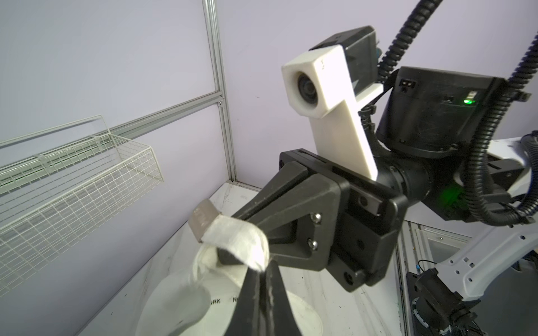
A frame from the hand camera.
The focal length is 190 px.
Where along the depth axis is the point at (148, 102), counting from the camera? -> 51.9 cm
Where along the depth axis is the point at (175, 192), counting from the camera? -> 68.0 cm
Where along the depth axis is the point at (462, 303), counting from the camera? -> 36.5 cm
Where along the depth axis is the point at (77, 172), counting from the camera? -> 40.6 cm
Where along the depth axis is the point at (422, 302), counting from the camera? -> 43.6 cm
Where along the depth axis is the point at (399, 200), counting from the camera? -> 10.7 cm
